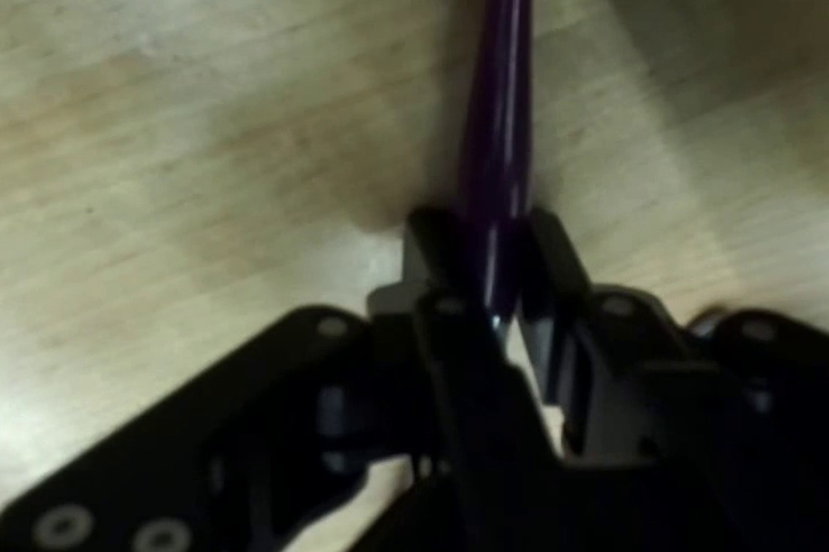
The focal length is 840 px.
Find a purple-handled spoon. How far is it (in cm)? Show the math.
Pixel: (499, 110)
Edge pixels: (471, 87), (530, 90)
Size in the image = sqrt((530 - 471)^2 + (90 - 87)^2) = 59 px
Real size: about 1.0 cm
Distance from the camera = focal length * real size / size in the image = 840 * 1.0 / 59 = 14.2 cm
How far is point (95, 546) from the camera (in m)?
0.08
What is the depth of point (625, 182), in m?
0.17
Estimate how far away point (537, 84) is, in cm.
15.9
